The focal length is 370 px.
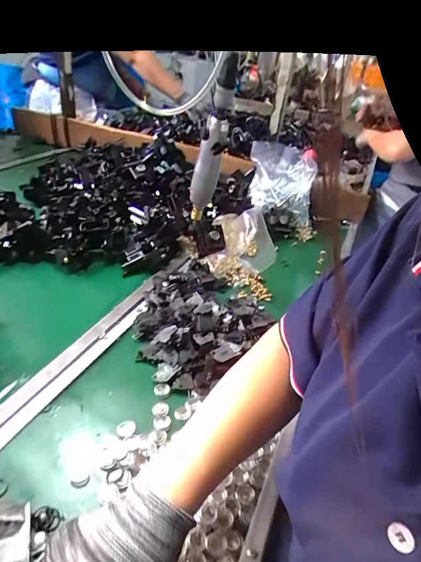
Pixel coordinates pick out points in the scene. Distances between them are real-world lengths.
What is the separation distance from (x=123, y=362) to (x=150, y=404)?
0.074 metres

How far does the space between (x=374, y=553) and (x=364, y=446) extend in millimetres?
48

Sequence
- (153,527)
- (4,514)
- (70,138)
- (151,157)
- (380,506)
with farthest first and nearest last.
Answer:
1. (70,138)
2. (151,157)
3. (4,514)
4. (153,527)
5. (380,506)

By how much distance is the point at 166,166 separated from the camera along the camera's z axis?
85.2cm

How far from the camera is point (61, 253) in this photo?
0.639 metres

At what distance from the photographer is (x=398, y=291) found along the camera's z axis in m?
0.239

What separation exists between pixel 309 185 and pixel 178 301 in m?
0.501

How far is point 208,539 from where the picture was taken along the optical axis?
1.066ft

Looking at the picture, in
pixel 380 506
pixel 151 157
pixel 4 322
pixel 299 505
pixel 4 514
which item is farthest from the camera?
pixel 151 157

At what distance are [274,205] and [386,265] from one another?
2.081 feet

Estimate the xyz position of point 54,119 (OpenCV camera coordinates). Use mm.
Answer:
(-497, -516, 1197)

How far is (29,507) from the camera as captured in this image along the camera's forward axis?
32.1cm

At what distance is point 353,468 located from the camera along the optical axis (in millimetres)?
206

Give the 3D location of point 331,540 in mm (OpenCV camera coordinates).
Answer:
(63, 136, 196)

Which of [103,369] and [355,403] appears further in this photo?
[103,369]

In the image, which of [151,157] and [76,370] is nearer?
[76,370]

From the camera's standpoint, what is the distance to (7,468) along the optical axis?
360mm

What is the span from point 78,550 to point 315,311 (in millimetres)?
246

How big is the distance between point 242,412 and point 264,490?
0.095 m

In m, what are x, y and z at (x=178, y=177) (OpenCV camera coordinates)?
(-0.073, -0.239, 0.863)

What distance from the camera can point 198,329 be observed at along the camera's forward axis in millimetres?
525

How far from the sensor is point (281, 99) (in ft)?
2.962
